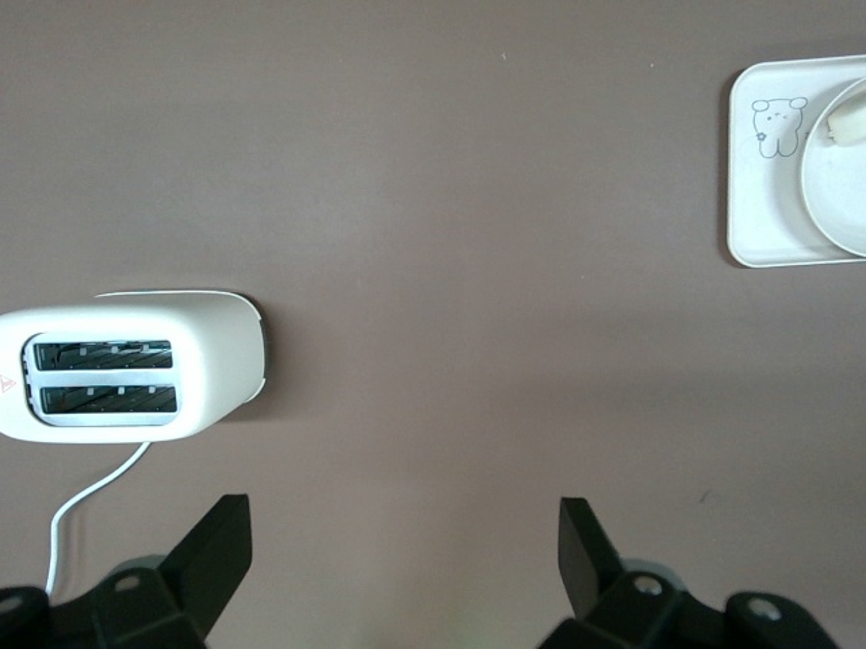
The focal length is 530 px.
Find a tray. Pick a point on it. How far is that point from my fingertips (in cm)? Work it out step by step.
Where the fingertips would meet: pixel (404, 528), depth ≈ 16.4 cm
Tray: pixel (761, 203), depth ≈ 59.0 cm
Forward = object depth - fingertip depth = 59.0 - 16.4 = 42.6 cm
Right of the fingertips ≈ 37.8 cm
Down from the fingertips ≈ -20.6 cm
Total distance = sqrt(forward^2 + right^2 + down^2) = sqrt(42.6^2 + 37.8^2 + (-20.6)^2) = 60.6 cm
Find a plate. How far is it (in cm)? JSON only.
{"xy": [842, 196], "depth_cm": 58.7}
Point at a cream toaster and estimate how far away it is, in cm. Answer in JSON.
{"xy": [129, 372], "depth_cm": 50.4}
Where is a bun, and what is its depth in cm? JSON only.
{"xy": [846, 125], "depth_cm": 57.1}
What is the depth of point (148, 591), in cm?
10.5
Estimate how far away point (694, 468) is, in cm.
63.9
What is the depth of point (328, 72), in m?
0.582
